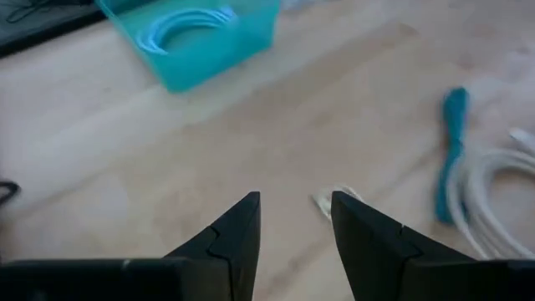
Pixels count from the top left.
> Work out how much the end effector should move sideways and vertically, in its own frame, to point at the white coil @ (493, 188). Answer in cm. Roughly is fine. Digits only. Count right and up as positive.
(20, -6)
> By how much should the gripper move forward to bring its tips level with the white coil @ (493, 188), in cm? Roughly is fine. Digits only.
13
